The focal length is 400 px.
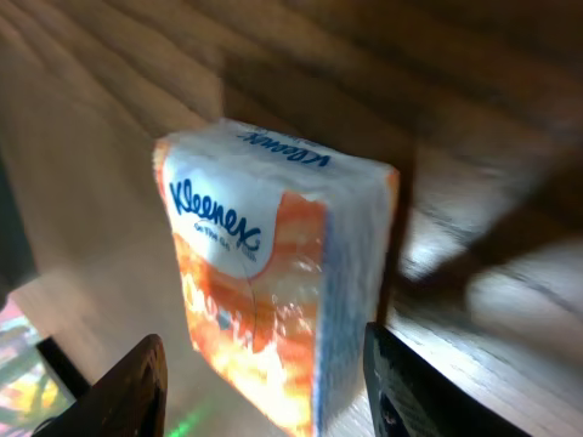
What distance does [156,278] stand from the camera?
185 millimetres

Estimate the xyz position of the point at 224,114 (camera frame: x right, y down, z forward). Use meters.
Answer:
(-0.019, -0.030, 0.111)

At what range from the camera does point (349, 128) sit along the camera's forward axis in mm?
88

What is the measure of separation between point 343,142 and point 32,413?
1.332 meters

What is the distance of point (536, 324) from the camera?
81 mm

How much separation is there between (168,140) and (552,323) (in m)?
0.090

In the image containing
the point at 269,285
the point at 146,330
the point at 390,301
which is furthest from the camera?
the point at 146,330

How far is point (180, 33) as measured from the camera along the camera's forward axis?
0.108 meters

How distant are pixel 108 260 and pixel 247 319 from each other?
0.520 ft

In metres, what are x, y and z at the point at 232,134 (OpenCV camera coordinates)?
(-0.015, -0.021, 0.098)

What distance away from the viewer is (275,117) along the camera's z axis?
99 millimetres

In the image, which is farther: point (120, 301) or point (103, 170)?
point (120, 301)

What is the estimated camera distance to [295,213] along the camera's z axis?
7.0cm

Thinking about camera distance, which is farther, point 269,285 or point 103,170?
point 103,170

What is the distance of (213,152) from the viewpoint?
0.283 ft

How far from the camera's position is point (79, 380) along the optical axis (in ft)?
1.413

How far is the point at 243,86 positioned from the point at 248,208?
4.2 cm

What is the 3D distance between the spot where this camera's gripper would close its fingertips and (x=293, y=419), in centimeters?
1.8

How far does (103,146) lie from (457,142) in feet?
0.470

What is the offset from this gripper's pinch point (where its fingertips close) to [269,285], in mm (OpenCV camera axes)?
(5, -21, -14)

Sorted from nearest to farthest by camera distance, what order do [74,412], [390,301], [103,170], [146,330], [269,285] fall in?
[74,412], [269,285], [390,301], [103,170], [146,330]

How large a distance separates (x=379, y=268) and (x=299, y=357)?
0.086 feet

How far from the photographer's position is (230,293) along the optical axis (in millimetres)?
90

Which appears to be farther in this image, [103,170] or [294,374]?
[103,170]

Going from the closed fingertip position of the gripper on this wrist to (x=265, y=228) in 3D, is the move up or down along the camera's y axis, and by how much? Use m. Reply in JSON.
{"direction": "up", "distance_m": 0.032}

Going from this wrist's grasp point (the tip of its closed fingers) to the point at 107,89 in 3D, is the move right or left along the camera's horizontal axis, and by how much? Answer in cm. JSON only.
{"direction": "left", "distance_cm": 6.1}

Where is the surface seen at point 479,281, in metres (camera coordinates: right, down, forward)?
(0.038, 0.013, 0.085)
